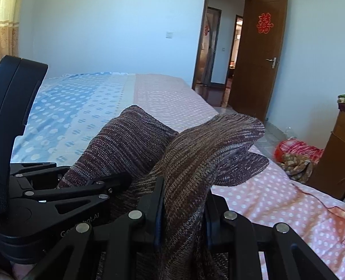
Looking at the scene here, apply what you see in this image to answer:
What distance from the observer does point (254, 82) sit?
7.008 ft

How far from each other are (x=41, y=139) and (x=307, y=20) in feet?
7.836

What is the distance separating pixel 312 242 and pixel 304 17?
7.245 feet

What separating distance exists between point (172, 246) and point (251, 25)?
280.4cm

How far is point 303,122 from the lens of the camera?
4.891 ft

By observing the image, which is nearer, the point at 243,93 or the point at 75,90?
the point at 75,90

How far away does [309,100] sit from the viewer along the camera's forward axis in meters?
1.383

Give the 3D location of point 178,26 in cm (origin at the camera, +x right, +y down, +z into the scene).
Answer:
(6.0, -145.4, 191.2)

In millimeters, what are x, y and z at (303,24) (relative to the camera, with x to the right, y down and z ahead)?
(1446, -1291, 1214)

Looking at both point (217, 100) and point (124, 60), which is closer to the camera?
point (124, 60)

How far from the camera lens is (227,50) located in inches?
143.03

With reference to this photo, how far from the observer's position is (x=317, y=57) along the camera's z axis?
1.167 m

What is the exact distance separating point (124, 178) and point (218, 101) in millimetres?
3400

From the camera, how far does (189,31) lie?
1965 mm

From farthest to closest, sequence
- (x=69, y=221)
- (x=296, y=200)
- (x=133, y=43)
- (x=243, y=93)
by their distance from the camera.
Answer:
(x=243, y=93) > (x=133, y=43) > (x=296, y=200) > (x=69, y=221)

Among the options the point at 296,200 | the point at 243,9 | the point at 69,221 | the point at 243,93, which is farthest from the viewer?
the point at 243,9

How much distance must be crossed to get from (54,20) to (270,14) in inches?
110.53

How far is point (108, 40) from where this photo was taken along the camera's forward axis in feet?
5.955

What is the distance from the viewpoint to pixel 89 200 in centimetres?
10.1

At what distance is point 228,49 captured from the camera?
3.627m

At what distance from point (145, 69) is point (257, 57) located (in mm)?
1525

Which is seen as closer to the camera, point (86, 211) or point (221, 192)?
point (86, 211)

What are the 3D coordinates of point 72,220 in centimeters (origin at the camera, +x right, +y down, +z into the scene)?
(-5.5, 4.3, 7.6)
